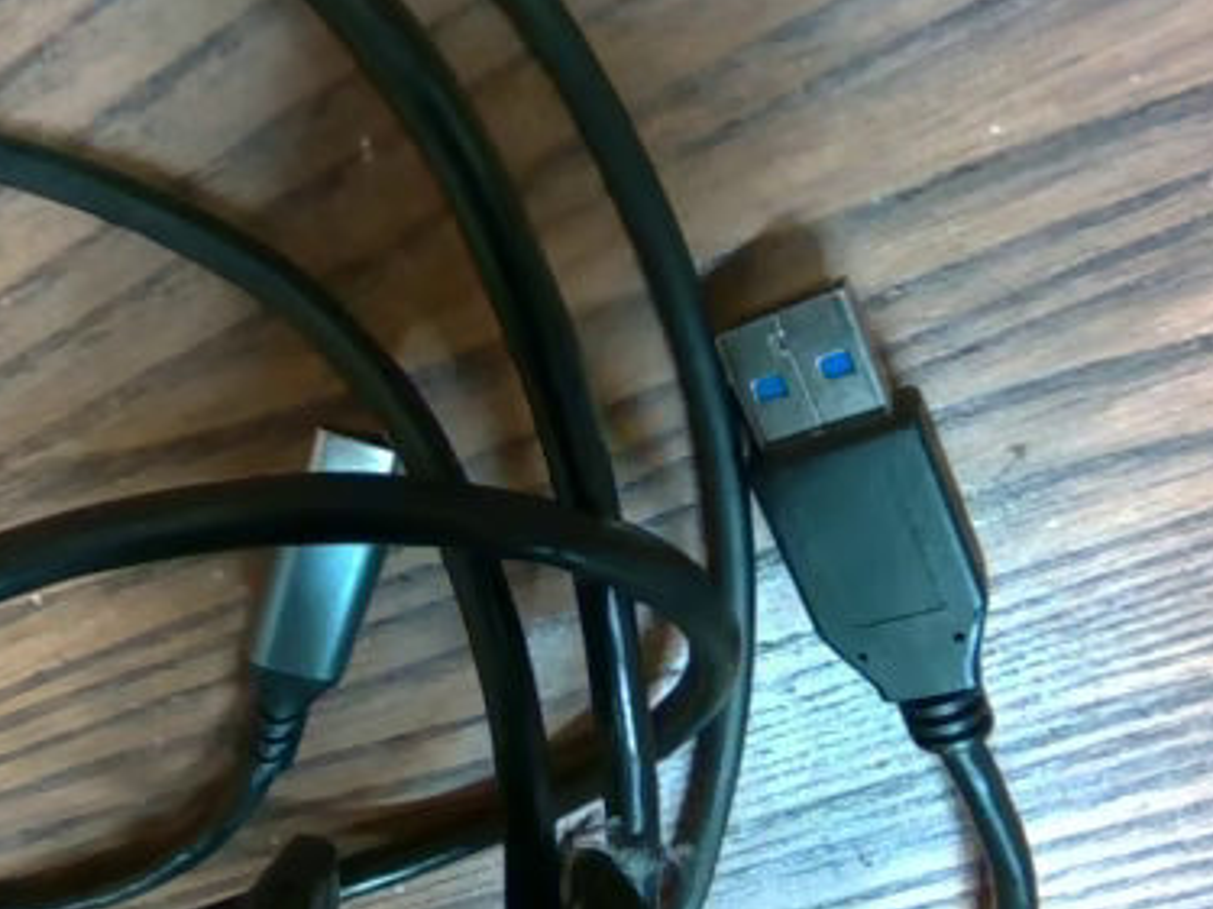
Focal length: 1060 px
- After turning this image a quarter turn counterclockwise, is the blue-tongued USB plug at x=845, y=457 above or below the silver-tipped plug at x=312, y=606? Return JSON.
- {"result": "above"}
- To move the silver-tipped plug at x=312, y=606 to the centre of the picture, should it be slid left or right? Return JSON.
- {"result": "right"}
- Treating the image as a 2D array with row 0 at the bottom, is the blue-tongued USB plug at x=845, y=457 in a higher-numbered row than the silver-tipped plug at x=312, y=606? Return JSON.
- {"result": "yes"}
